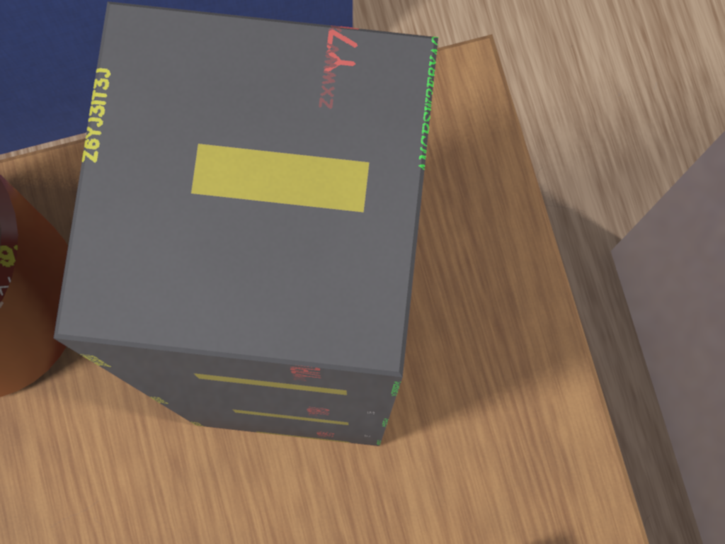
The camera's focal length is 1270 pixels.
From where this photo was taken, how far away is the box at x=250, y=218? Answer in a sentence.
From the lens, the box at x=250, y=218 is about 9.4 in away.
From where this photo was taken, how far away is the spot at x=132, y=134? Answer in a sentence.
From the lens, the spot at x=132, y=134 is about 9.5 in away.
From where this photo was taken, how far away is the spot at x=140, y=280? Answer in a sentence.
From the lens, the spot at x=140, y=280 is about 9.3 in away.
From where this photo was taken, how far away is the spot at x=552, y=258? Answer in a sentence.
From the lens, the spot at x=552, y=258 is about 18.1 in away.
